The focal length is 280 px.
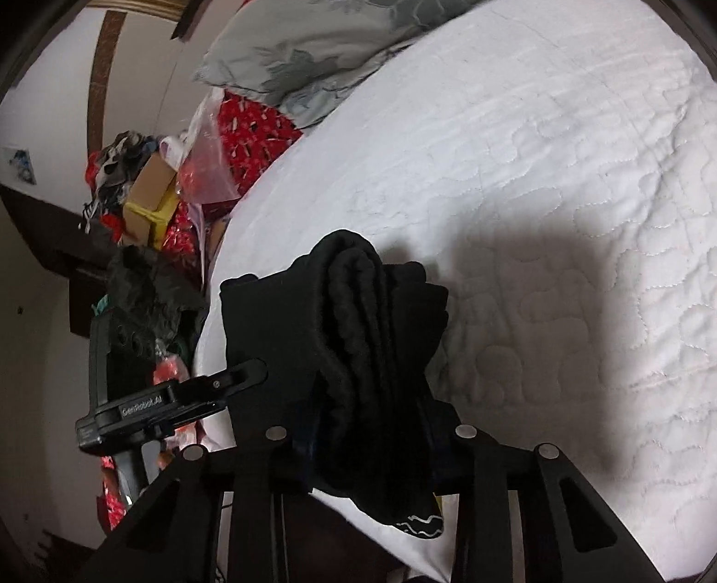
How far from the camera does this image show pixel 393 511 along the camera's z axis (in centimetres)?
9.2

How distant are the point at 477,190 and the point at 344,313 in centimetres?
9.7

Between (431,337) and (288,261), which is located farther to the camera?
(288,261)

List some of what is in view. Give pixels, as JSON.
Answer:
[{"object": "grey floral pillow", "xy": [314, 50]}]

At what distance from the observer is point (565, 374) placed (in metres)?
0.084

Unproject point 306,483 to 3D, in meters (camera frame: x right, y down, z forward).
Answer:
(-0.015, 0.052, 0.063)

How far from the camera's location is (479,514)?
44 millimetres

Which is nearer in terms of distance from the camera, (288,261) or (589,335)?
(589,335)

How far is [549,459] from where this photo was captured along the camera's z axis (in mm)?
56

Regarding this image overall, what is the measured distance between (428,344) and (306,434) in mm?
65

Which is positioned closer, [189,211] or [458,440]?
[458,440]

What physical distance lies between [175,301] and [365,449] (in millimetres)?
632

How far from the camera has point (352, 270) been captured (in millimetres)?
120

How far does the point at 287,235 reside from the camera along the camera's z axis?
30.5 centimetres

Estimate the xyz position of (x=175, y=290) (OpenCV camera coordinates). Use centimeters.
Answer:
(-44.7, -0.8, 58.8)

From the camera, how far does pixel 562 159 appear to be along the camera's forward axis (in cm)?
10.0

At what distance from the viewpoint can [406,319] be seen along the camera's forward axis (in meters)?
0.117

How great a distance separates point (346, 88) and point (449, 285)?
391 millimetres
